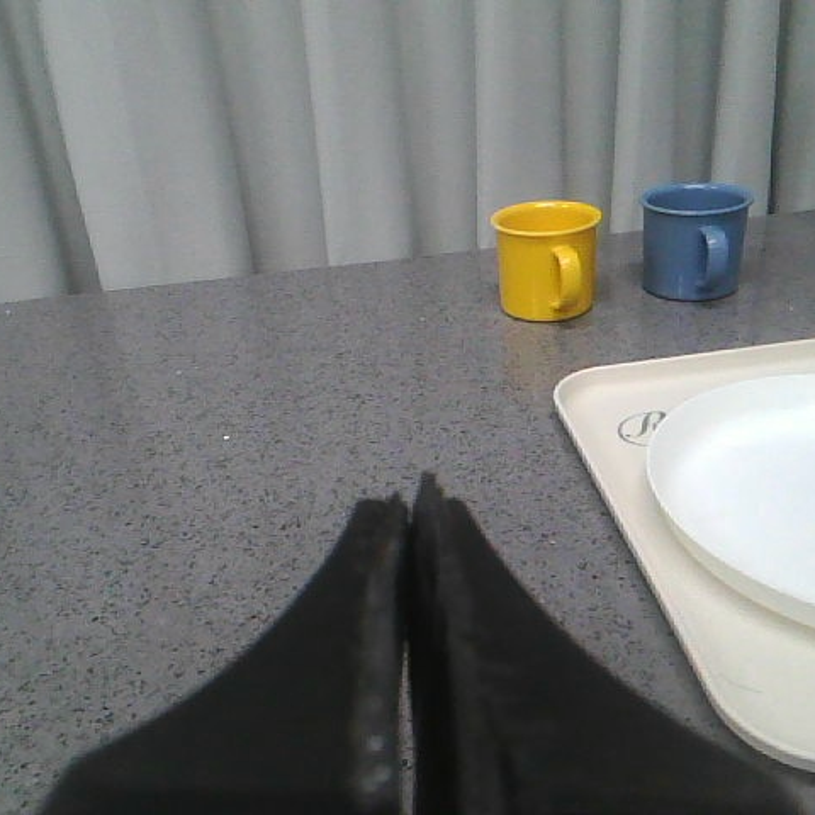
If the yellow mug at pixel (x=545, y=245) were picked up and set down at the round white plate at pixel (x=807, y=488), it would have traveled across the image to the right.
Going from the yellow mug at pixel (x=545, y=245) to the blue mug at pixel (x=693, y=221) in camera left/right, up/down and forward/back terms: 101mm right, 17mm up and 11mm forward.
the depth move for the round white plate at pixel (x=807, y=488) to reach the blue mug at pixel (x=693, y=221), relative to the camera, is farther
The vertical direction in the picture that takes the round white plate at pixel (x=807, y=488) to the yellow mug at pixel (x=545, y=245) is up.
